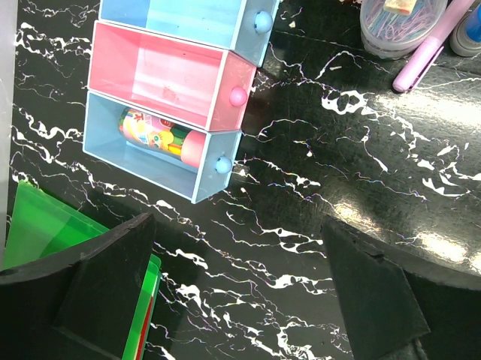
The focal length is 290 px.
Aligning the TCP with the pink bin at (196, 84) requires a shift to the left.
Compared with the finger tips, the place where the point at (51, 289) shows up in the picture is lower.
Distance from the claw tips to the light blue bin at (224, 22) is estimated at 0.27m.
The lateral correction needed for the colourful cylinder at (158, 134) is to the left.
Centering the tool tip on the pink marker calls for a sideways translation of 0.16m right.
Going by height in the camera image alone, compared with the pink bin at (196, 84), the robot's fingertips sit lower.
